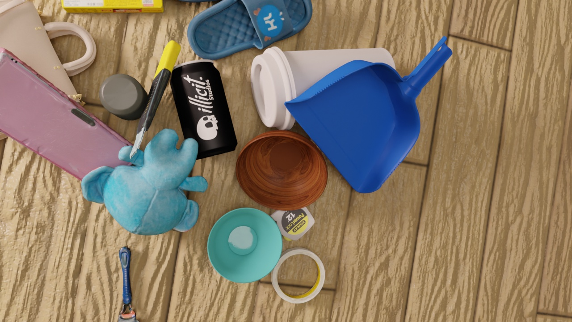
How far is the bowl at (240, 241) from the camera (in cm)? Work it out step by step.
Edges: (244, 207), (244, 283)
Actual span across the view ≈ 12.6 cm
Span in the image = 283 − 207 = 76 px
Focal length ≈ 410 px
Distance = focal length × actual span ÷ span in the image = 410 × 12.6 ÷ 76 = 68.0 cm
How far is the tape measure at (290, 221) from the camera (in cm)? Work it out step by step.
Edges: (277, 210), (297, 240)
Actual span across the view ≈ 6.2 cm
Span in the image = √((297 − 277)² + (240 − 210)²) = 36 px
Distance = focal length × actual span ÷ span in the image = 410 × 6.2 ÷ 36 = 70.6 cm
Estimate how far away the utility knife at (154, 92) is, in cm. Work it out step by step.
Edges: (175, 41), (131, 157)
Actual span across the view ≈ 17.9 cm
Span in the image = √((175 − 131)² + (157 − 41)²) = 124 px
Distance = focal length × actual span ÷ span in the image = 410 × 17.9 ÷ 124 = 59.2 cm
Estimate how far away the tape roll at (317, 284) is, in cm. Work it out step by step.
Edges: (298, 247), (298, 303)
Actual span across the view ≈ 9.8 cm
Span in the image = 303 − 247 = 56 px
Distance = focal length × actual span ÷ span in the image = 410 × 9.8 ÷ 56 = 71.8 cm
